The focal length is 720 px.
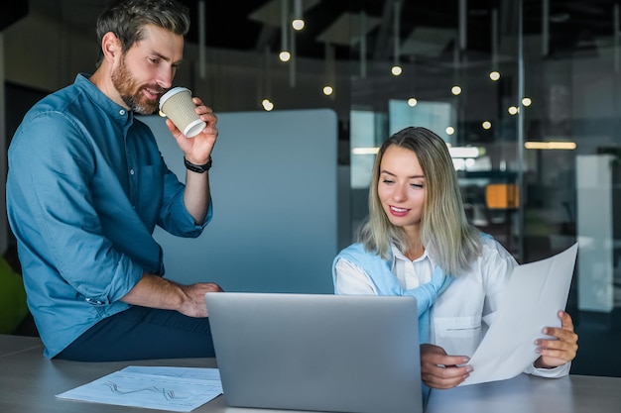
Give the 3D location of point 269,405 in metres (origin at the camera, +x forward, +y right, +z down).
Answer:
(1.21, -0.07, 0.34)

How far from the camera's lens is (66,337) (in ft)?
5.44

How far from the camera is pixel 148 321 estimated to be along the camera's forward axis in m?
1.76

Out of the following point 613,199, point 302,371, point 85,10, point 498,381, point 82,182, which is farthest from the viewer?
point 85,10

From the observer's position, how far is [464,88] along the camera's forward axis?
4.62m

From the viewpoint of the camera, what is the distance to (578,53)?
4.48 metres

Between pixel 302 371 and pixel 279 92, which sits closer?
pixel 302 371

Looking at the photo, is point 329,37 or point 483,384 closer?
point 483,384

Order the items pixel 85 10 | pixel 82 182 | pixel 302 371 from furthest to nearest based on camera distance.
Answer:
pixel 85 10 → pixel 82 182 → pixel 302 371

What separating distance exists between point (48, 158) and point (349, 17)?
3471 millimetres

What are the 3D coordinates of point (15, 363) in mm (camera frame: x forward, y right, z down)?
(1571, -648, 346)

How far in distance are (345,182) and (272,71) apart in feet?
3.35

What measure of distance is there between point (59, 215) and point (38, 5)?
4173 mm

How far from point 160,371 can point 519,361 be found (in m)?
0.72

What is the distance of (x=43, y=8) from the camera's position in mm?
5219

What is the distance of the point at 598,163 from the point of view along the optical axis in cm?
442

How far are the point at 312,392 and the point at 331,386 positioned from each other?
34mm

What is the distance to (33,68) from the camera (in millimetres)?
5172

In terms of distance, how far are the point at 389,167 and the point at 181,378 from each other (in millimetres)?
760

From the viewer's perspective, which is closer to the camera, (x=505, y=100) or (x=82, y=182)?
(x=82, y=182)

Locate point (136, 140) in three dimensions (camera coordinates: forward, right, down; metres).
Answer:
(1.97, -0.48, -0.18)

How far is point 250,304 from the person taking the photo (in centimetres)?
113

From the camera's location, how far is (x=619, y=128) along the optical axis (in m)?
4.36
